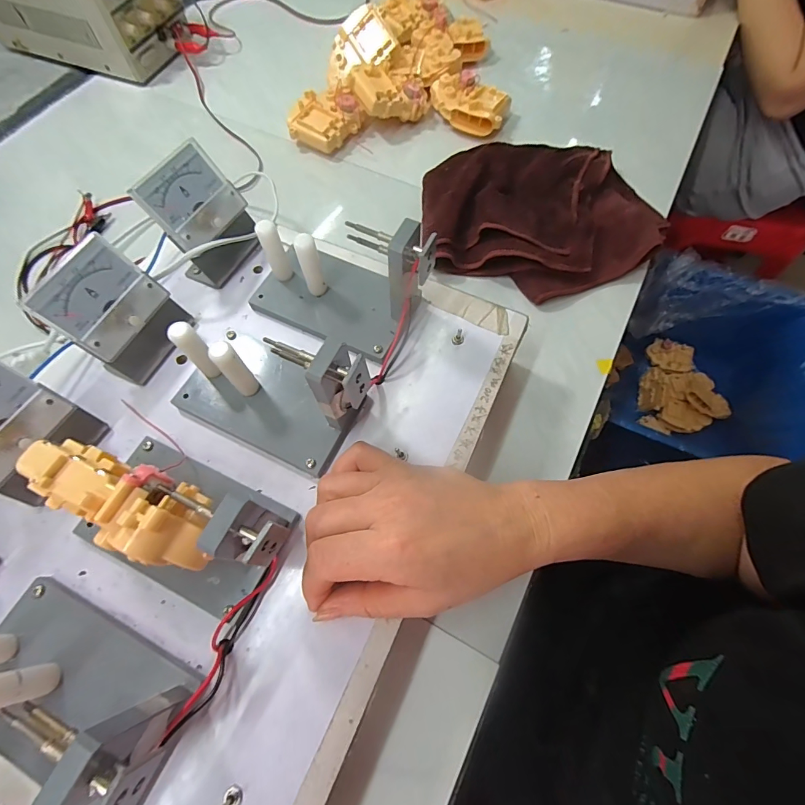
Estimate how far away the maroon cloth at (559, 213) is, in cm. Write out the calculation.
Opposite edges: (422, 216), (667, 229)
True size ≈ 25.7 cm
Apparent size = √((667 − 422)² + (229 − 216)²) = 245 px
Focal length ≈ 410 px
Distance from the camera = focal length × true size / apparent size = 410 × 25.7 / 245 = 43.0 cm
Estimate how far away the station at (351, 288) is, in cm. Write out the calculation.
Opposite edges: (260, 284), (393, 338)
True size ≈ 10.2 cm
Apparent size = √((393 − 260)² + (338 − 284)²) = 144 px
Distance from the camera = focal length × true size / apparent size = 410 × 10.2 / 144 = 29.0 cm
